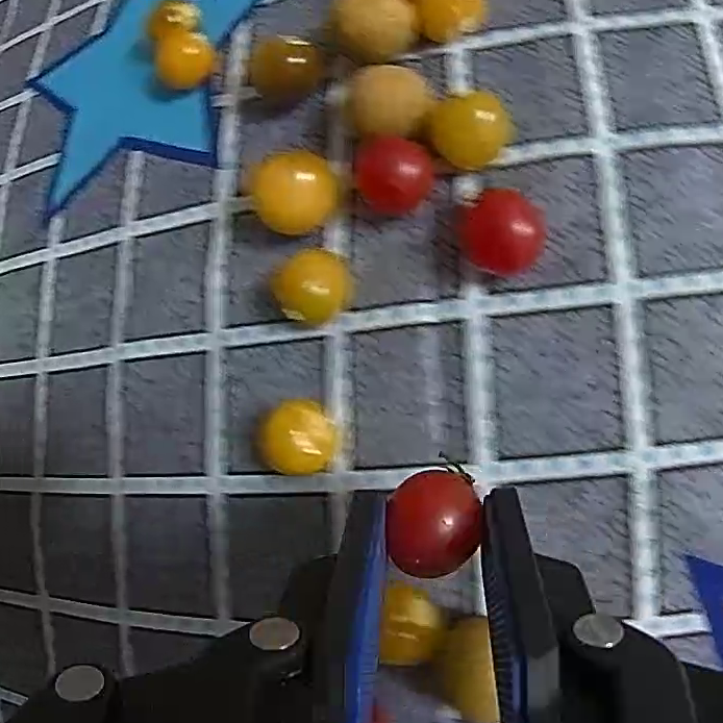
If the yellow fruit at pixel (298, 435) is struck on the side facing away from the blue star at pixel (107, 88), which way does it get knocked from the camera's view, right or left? Left.
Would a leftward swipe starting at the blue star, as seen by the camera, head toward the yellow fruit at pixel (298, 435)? No.
